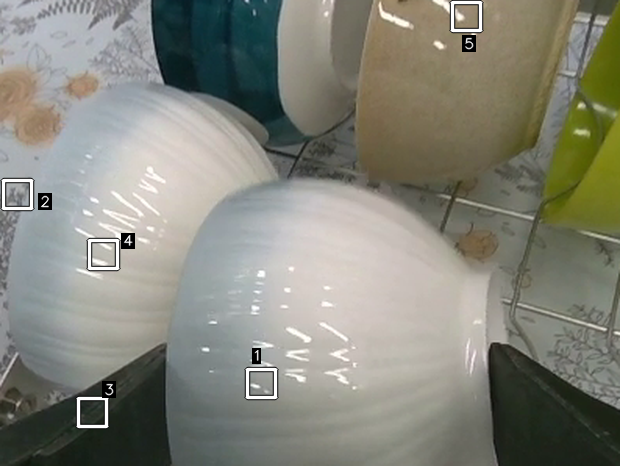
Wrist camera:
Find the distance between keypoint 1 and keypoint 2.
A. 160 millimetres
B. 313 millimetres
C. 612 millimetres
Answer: B.
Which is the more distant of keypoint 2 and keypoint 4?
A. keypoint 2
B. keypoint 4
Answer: A.
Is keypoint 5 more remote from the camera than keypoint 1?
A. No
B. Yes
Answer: B.
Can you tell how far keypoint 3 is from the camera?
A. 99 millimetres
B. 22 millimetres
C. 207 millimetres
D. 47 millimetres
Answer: A.
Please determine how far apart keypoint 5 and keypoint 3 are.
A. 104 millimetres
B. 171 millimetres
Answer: B.
